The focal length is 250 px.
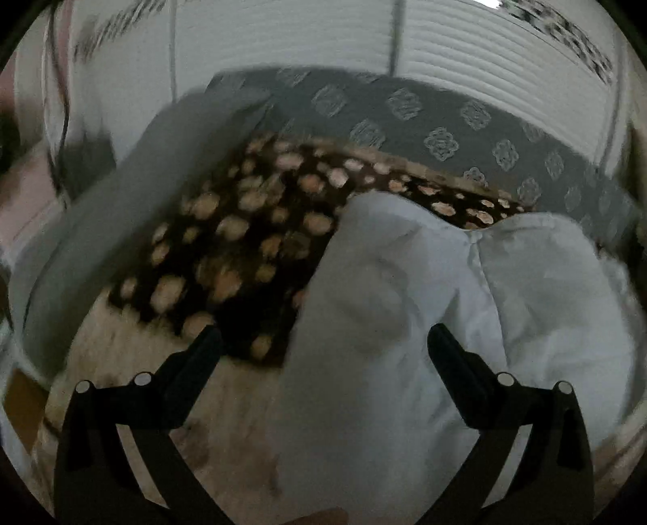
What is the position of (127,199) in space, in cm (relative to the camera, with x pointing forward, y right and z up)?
(27.5, -28.4, 8.7)

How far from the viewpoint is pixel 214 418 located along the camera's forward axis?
163 millimetres

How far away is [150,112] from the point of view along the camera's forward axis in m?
0.842

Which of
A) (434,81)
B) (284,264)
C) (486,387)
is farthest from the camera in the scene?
(434,81)

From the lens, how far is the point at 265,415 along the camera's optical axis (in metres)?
0.172

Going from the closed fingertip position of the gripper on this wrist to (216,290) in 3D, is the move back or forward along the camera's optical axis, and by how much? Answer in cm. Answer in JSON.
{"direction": "forward", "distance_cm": 12.3}

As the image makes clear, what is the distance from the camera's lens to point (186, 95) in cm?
42.5

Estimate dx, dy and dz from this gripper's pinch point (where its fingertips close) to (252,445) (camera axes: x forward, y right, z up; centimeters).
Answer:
(2.2, -5.6, -11.3)

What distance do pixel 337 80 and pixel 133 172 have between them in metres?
0.475

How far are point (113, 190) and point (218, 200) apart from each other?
0.187 metres

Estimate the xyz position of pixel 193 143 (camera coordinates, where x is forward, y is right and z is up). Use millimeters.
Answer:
(338, -212, 190)

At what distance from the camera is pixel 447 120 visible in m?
0.461

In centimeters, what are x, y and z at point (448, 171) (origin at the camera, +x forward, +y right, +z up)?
(51.0, 29.2, 20.6)

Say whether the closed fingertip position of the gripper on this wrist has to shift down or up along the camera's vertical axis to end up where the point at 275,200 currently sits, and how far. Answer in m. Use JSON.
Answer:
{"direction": "up", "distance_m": 0.123}

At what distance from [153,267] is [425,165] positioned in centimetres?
56.2

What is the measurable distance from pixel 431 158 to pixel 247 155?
0.402m

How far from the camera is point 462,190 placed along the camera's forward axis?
475mm

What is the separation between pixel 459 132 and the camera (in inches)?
18.27

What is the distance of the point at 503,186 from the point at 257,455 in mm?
684

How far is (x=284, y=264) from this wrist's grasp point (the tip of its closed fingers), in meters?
0.170

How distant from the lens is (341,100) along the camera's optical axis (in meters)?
0.497

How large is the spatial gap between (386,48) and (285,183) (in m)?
0.639

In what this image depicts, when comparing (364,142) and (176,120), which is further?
(364,142)

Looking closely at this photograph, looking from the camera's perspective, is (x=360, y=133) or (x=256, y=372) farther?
(x=360, y=133)

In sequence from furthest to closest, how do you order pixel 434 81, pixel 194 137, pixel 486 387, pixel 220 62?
pixel 220 62 → pixel 434 81 → pixel 194 137 → pixel 486 387

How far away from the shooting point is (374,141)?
1.713 ft

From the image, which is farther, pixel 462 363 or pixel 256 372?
pixel 256 372
